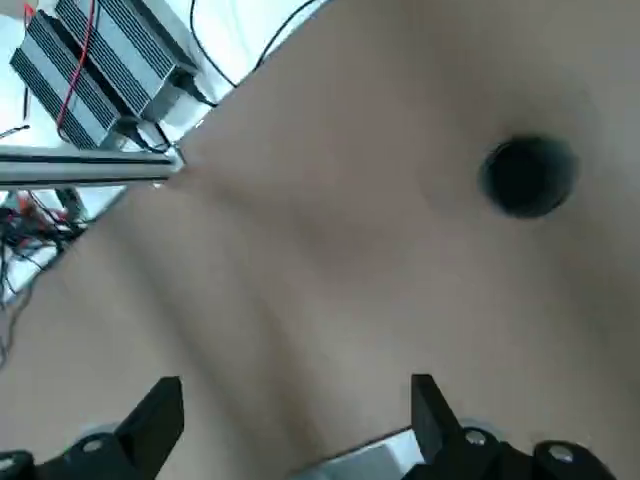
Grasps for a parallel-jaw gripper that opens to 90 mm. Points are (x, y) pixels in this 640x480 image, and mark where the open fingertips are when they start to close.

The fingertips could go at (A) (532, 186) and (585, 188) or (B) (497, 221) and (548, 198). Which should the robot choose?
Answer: A

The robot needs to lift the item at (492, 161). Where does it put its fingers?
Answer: [[475, 187], [554, 211]]

